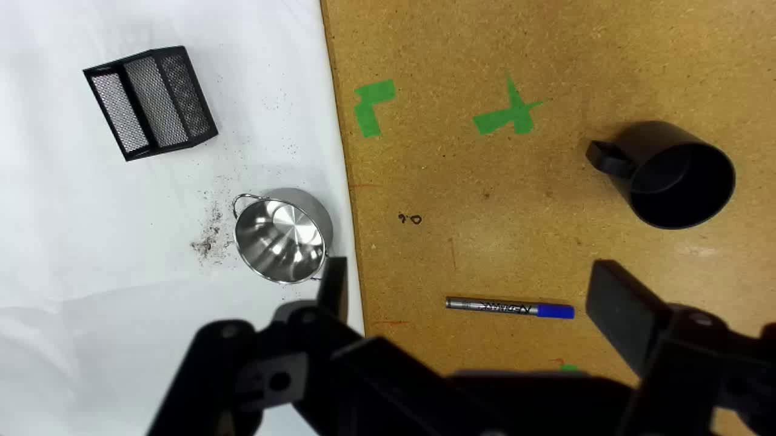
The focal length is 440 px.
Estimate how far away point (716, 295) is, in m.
0.54
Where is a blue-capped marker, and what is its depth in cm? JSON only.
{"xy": [509, 307], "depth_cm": 57.9}
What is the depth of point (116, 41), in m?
0.54
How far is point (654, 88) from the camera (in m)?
0.46
